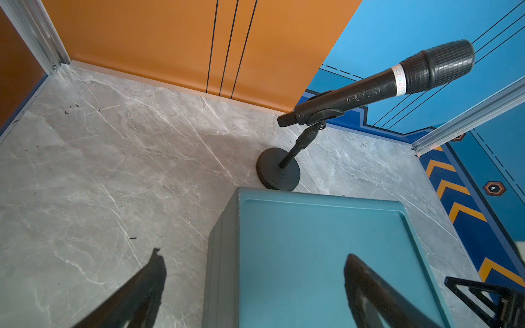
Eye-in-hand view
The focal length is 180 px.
Input: If the gripper moves 7.2 centimetres in the direction it points, is it still short of the microphone @ (443, 63), or not? Answer yes or no.
Output: yes
Input: please estimate depth for the round-based stand @ (281, 179)
I need it in centimeters. No need to be exact.
Output: Estimated at 43 centimetres.
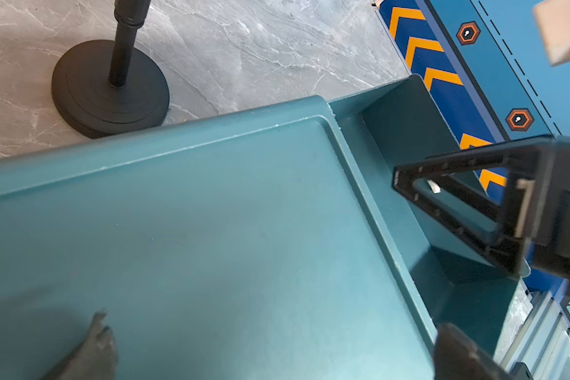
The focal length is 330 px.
Input: If the gripper moves 20 centimetres in the direction it points, is it still short of the round-based stand @ (101, 110), or not? Answer yes or no.
Output: yes
